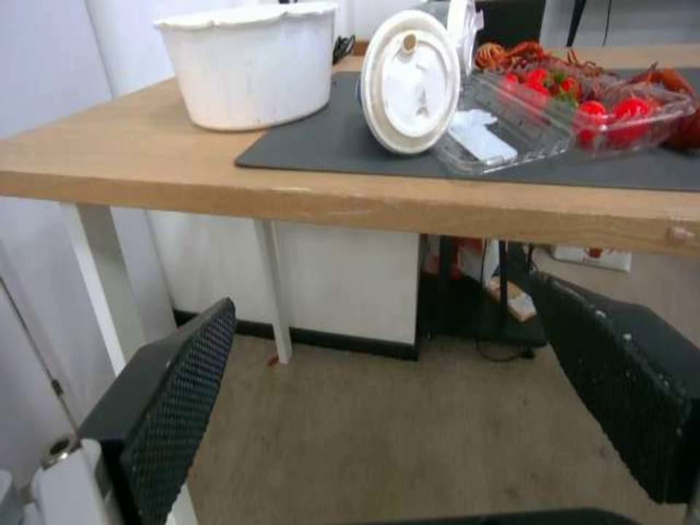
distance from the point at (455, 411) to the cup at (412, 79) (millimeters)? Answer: 894
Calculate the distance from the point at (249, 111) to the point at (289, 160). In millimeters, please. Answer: 103
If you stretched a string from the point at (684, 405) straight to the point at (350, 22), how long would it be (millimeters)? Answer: 869
